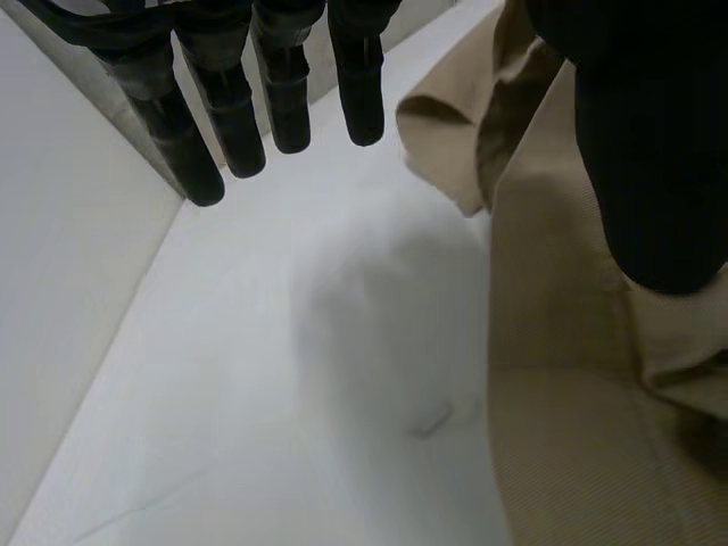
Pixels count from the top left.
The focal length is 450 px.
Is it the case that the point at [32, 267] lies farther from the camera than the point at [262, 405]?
Yes.
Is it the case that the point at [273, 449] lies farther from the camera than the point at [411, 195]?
No.
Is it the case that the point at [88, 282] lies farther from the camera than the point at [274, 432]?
Yes.
